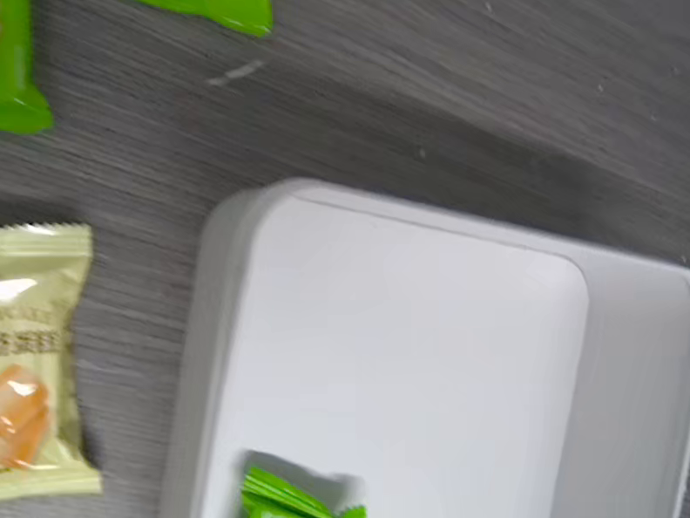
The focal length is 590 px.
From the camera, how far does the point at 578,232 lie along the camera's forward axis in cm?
29.3

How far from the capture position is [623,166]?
30.3cm

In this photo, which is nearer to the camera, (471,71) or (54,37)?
(54,37)

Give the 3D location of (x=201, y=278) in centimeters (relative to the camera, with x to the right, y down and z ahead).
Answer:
(-5.1, 0.7, 20.0)

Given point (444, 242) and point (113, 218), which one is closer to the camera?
point (113, 218)

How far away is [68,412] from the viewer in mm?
183

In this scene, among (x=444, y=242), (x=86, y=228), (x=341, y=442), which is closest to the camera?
(x=86, y=228)

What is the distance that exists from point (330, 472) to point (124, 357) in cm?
9.2

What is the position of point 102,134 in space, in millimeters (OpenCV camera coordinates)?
(-86, -41, 195)

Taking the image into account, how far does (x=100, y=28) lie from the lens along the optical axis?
0.195 meters

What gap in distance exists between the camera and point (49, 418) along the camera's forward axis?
0.173m

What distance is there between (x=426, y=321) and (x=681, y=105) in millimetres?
162

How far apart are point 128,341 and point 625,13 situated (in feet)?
0.836

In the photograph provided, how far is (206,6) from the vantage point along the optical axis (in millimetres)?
200

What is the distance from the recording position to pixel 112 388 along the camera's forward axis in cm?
19.9

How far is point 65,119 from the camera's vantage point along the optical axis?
7.48 inches

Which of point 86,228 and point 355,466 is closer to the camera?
point 86,228

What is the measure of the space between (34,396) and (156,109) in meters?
0.103

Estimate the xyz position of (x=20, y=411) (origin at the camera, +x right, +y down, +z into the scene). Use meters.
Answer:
(-0.106, 0.046, 0.171)

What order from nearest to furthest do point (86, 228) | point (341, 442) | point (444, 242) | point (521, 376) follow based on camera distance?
point (86, 228)
point (341, 442)
point (444, 242)
point (521, 376)

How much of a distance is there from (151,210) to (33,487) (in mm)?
100

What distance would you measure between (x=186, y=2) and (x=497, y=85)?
13.5 centimetres

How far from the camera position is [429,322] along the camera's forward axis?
254 mm
